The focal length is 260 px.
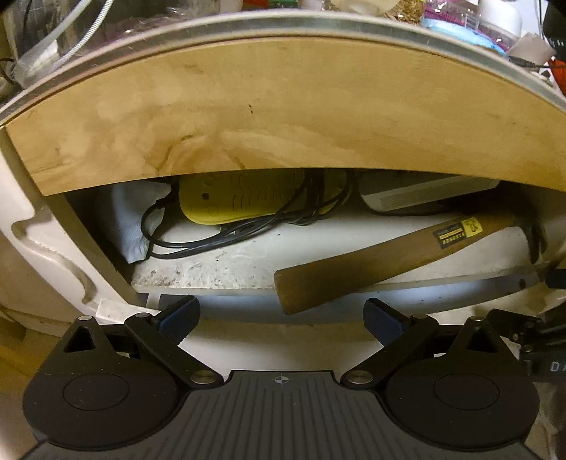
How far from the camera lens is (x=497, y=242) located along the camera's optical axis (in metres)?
0.207

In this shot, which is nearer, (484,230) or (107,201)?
(107,201)

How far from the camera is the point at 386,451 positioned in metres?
0.035

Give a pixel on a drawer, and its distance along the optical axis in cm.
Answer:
[212, 268], 20.4 cm

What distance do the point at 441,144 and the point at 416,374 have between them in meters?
0.082

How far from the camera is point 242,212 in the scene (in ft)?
0.656

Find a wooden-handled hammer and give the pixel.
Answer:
(382, 262)

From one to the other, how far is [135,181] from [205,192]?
0.185 ft

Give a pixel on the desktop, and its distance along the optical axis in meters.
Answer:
(330, 24), 0.054 meters

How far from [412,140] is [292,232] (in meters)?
0.151

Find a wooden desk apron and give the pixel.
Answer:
[283, 117]

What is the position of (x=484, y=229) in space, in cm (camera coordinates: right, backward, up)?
(19.3, -19.6, 0.9)

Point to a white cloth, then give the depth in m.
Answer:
(130, 219), 0.184 m

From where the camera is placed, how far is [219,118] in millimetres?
78

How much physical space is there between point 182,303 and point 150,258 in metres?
0.108

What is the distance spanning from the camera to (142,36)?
0.052 meters

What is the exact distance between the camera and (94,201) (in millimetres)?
167

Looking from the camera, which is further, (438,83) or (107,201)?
(107,201)

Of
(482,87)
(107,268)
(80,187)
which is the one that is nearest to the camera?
(482,87)

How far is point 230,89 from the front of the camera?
7.0 cm

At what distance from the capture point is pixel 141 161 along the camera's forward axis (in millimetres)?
89

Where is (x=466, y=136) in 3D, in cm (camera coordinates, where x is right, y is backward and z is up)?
(7.3, -7.9, 4.0)
